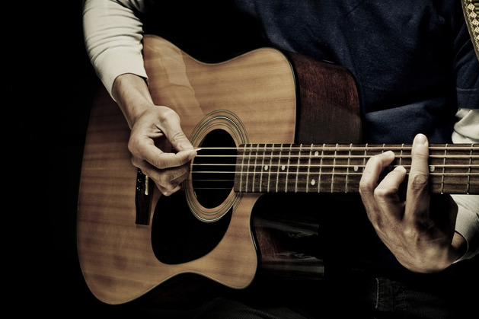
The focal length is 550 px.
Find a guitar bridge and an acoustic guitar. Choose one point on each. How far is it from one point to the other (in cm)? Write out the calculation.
Guitar bridge: at (143, 198), depth ≈ 81.8 cm
Acoustic guitar: at (252, 161), depth ≈ 68.5 cm
Offset across the image ≈ 18.3 cm
Depth offset = 81.8 - 68.5 = 13.3 cm
Distance = √(offset across the image² + depth offset²) = √(18.3² + 13.3²) = 22.6 cm
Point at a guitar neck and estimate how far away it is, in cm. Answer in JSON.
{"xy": [441, 163], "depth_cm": 56.3}
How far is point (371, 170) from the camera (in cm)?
58.0
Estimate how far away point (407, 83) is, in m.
0.758
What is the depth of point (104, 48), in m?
0.916
